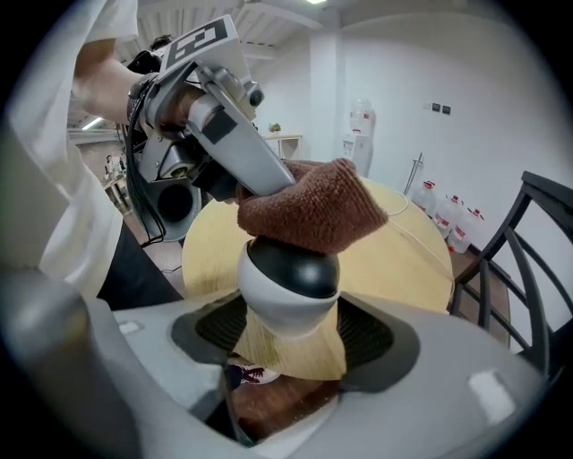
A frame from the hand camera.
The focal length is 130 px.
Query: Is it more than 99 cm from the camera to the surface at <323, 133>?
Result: Yes.
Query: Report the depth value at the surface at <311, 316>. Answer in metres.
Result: About 0.071 m.
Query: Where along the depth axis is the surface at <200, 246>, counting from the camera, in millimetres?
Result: About 216 mm.
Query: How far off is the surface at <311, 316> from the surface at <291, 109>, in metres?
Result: About 2.982 m.
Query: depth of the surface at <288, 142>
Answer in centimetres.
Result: About 259.9 cm.
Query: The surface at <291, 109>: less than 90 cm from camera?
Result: No.
